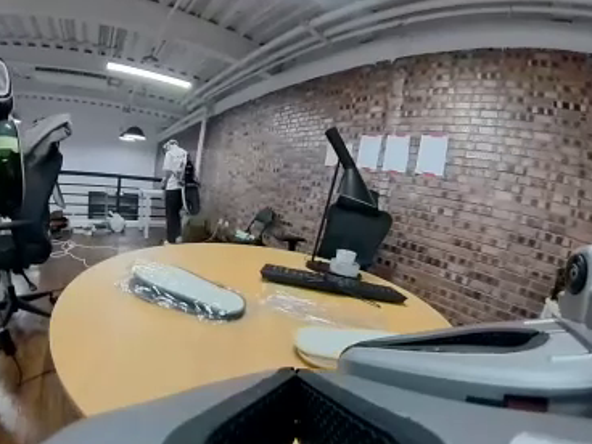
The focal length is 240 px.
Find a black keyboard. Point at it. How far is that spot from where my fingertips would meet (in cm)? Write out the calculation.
Where the fingertips would meet: at (307, 365), depth: about 11.0 cm
Black keyboard: at (335, 283), depth: about 68.6 cm
Ahead = object depth - fingertip depth = 68.6 - 11.0 = 57.6 cm
Right of the fingertips: about 11.9 cm
Down from the fingertips: about 3.4 cm
Straight-line distance = sqrt(ahead^2 + right^2 + down^2) = sqrt(57.6^2 + 11.9^2 + 3.4^2) = 58.9 cm
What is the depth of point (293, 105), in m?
2.68
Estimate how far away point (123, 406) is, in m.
0.22
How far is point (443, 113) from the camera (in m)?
1.49
